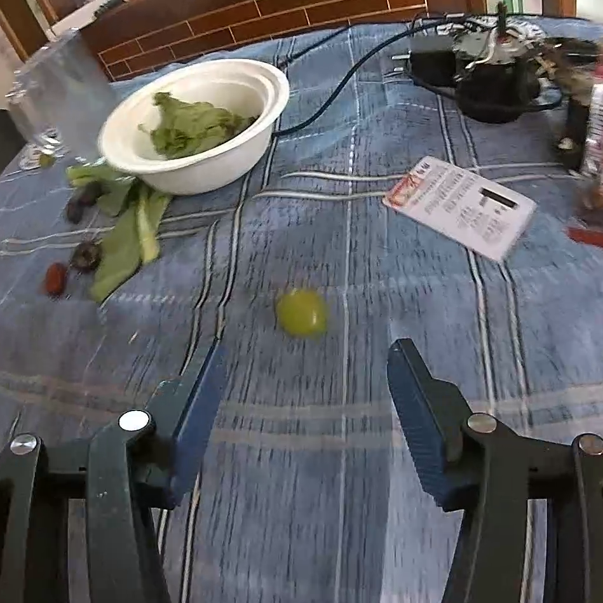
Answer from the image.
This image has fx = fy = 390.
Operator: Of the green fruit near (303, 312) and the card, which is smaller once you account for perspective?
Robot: green fruit
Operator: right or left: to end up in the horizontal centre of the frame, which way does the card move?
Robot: left
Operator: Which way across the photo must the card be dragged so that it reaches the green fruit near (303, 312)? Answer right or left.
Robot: left
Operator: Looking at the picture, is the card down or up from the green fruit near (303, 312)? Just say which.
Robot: up
